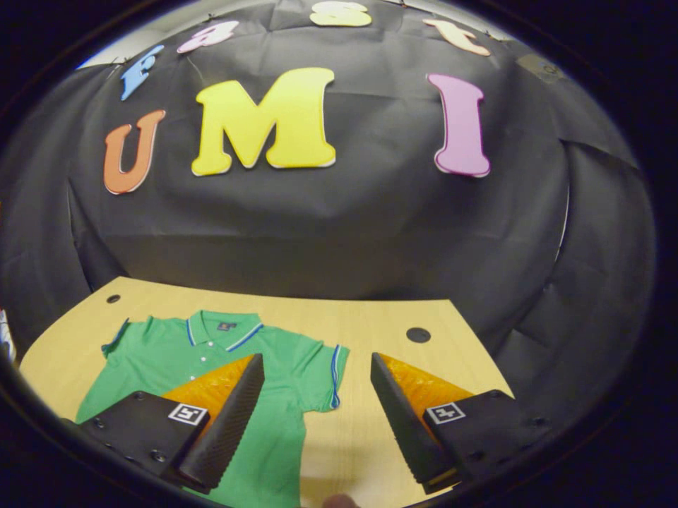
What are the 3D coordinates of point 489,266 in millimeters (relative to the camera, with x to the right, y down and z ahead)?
(409, 34, 514)

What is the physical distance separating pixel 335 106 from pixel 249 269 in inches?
18.92

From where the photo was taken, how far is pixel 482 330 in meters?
0.61

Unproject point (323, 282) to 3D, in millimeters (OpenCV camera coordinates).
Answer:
(-37, 80, 550)

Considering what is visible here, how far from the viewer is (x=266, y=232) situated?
1.608 feet

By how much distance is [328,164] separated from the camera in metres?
0.43

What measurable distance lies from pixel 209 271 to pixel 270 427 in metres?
0.47

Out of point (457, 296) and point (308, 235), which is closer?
point (308, 235)

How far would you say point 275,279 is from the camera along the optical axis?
21.42 inches

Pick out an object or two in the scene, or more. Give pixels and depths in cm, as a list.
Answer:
- table (371,324): 46.7 cm
- shirt (194,366): 28.8 cm

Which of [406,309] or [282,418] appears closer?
[282,418]

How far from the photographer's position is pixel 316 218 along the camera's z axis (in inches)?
18.80

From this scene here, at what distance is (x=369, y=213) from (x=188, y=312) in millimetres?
502

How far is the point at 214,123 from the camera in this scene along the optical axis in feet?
1.28

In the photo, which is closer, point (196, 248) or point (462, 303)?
point (196, 248)

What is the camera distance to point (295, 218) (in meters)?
0.48

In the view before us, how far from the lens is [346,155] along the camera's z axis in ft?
1.40

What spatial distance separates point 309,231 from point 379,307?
0.26 m
